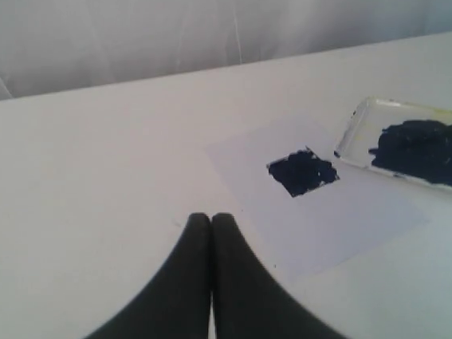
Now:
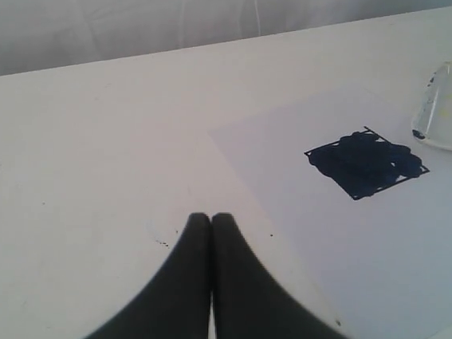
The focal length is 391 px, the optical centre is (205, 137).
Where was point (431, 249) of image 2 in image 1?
[330, 227]
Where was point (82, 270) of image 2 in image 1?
[131, 243]
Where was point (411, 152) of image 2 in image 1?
[332, 166]
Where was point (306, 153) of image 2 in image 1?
[267, 165]
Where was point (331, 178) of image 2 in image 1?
[280, 183]
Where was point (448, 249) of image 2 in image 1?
[339, 227]
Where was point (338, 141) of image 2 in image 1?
[287, 157]
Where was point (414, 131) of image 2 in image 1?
[335, 152]
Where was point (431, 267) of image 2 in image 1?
[328, 237]
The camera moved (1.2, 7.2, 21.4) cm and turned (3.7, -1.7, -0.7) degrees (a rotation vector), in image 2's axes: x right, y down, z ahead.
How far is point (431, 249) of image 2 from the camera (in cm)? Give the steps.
Same point in image 1: (330, 227)
Lens distortion: small
Corrected for the turn = (330, 227) rotated by (-3.7, 1.7, 0.7) degrees = (344, 257)
Shift in x = 344 − 431 = -87 px
Pixels from centre = 344 − 205 = 139 px
Depth = (focal length × move right − pixels from centre × move ahead) ÷ shift = (391 × 1.2 − 139 × 21.4) ÷ (-87) = (469.2 − 2974.6) ÷ (-87) = -2505.4 ÷ (-87) = 28.8 cm
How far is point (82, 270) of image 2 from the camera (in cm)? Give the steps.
Same point in image 1: (131, 243)
Lens distortion: small
Corrected for the turn = (131, 243) rotated by (-3.7, 1.7, 0.7) degrees = (140, 269)
Shift in x = 140 − 82 = 58 px
Pixels from centre = 140 − 205 = -65 px
Depth = (focal length × move right − pixels from centre × move ahead) ÷ shift = (391 × 1.2 − (-65) × 21.4) ÷ 58 = (469.2 − (-1391)) ÷ 58 = 1860.2 ÷ 58 = 32.1 cm
